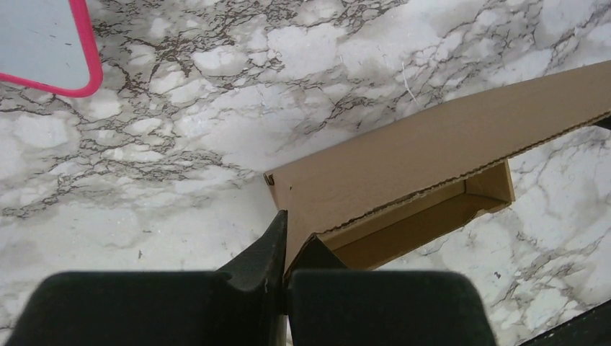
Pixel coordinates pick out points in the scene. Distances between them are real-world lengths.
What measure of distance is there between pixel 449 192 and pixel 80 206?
11.90 inches

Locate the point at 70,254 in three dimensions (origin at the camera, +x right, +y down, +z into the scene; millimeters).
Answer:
(-178, 58, 231)

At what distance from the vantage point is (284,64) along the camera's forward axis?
24.9cm

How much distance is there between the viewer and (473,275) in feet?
1.039

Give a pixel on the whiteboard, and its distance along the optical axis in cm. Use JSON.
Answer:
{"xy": [43, 43], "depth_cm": 16.5}

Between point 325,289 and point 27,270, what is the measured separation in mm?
290

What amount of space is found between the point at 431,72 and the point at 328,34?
3.96 inches

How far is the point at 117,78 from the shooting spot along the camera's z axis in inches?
8.82

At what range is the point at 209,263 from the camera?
10.04 inches

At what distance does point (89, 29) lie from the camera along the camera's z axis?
6.29 inches

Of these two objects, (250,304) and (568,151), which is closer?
(250,304)

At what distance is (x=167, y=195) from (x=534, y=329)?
40.8 centimetres

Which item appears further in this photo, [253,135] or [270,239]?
[253,135]

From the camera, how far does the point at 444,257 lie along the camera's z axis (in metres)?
0.306

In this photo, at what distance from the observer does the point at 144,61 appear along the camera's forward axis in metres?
0.227

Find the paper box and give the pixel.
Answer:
(432, 144)

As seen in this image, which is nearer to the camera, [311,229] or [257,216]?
[311,229]

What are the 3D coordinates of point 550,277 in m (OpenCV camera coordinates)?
(0.268, 0.111, 0.341)

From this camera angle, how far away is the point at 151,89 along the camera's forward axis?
0.230 meters
